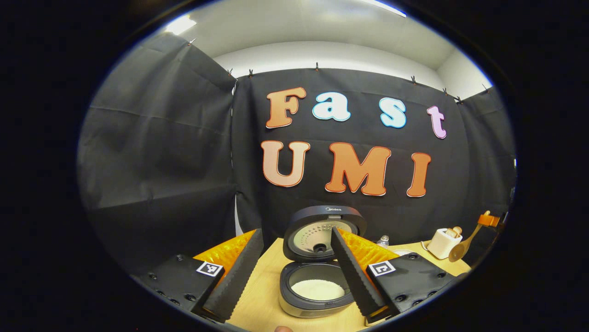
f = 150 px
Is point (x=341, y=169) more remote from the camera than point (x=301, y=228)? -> yes
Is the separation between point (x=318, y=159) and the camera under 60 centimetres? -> no
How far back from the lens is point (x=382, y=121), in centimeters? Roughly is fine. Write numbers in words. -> seventy centimetres
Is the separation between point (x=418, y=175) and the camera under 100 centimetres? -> yes
